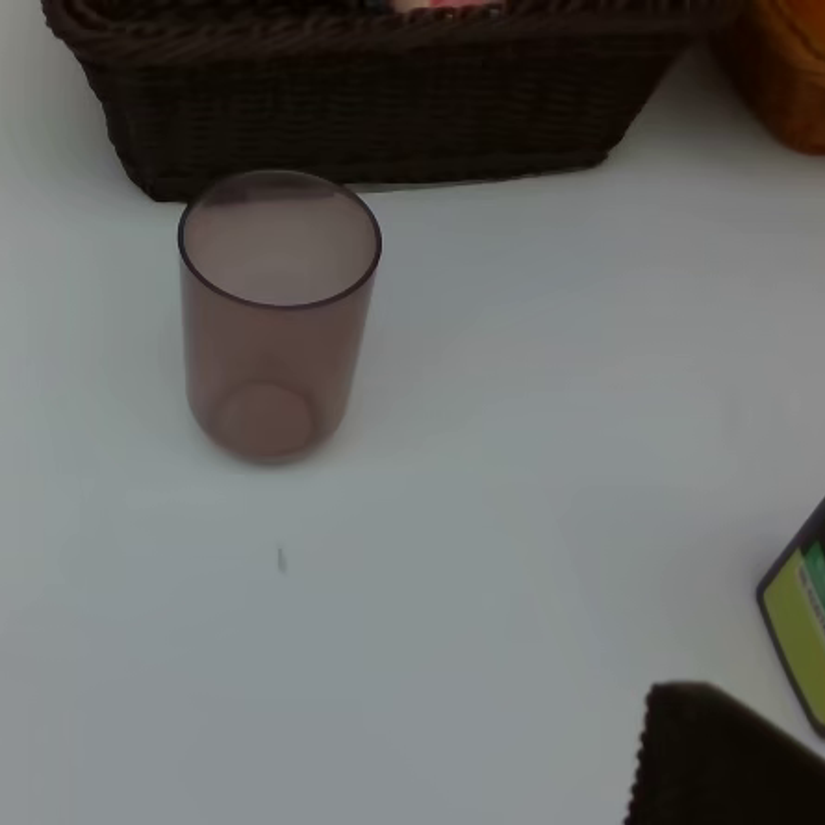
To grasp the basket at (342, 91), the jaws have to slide right.
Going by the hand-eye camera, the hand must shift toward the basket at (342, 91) up.
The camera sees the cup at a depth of 0.398 meters.
